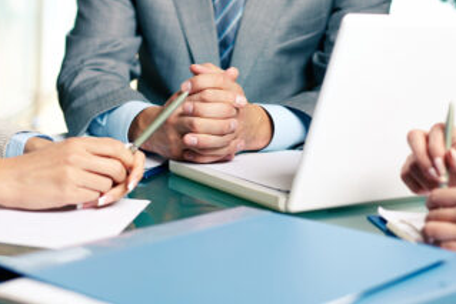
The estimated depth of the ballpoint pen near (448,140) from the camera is 126cm.
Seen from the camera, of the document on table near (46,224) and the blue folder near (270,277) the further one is the document on table.
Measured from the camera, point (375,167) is 142cm away.
